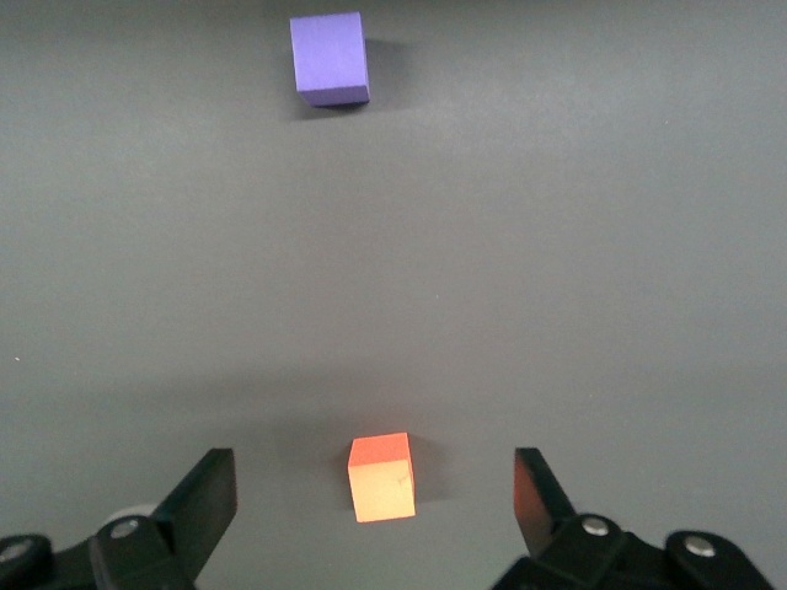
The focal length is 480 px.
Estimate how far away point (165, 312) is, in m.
0.508
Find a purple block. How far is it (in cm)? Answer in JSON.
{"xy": [331, 58], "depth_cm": 41.2}
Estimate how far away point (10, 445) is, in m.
0.533
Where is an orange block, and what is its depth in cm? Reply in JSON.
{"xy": [383, 478], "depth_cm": 47.6}
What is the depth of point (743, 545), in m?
0.552
